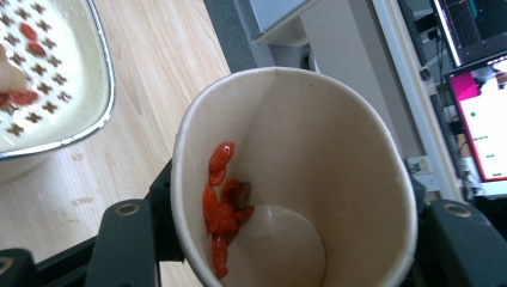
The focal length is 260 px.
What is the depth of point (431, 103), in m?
1.249
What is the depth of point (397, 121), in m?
1.232
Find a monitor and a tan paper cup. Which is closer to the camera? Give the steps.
Monitor: at (477, 80), depth ~ 130.0 cm
Tan paper cup: at (317, 160), depth ~ 11.9 cm
Depths: 11.9 < 130.0
Answer: tan paper cup
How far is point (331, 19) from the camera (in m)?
1.316
